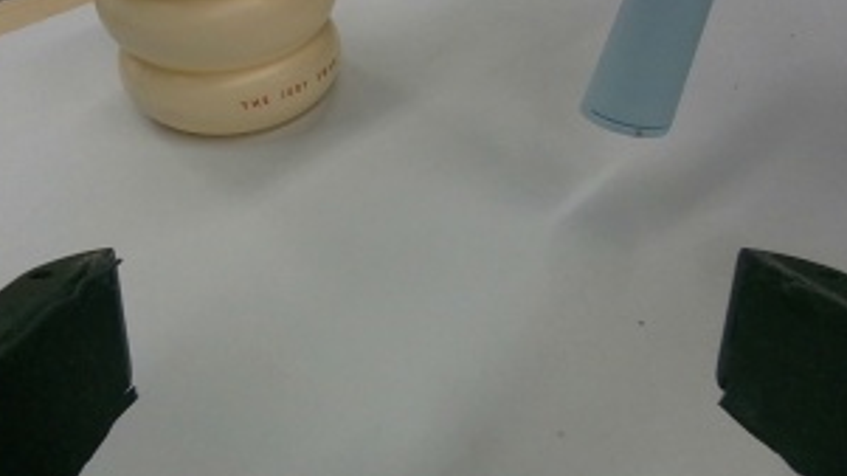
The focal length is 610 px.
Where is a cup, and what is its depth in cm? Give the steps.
Position in the image: (218, 7)
Opposite edges: (99, 11), (330, 11)
Span in pixels = 330 - 99 = 231 px
Real span: about 9.3 cm
Distance from the camera = focal length * real span / span in pixels = 610 * 9.3 / 231 = 24.6 cm
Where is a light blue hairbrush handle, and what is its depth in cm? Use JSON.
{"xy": [657, 15], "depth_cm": 19.2}
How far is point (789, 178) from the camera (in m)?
0.255
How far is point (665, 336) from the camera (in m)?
0.203
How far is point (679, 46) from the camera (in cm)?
19.4
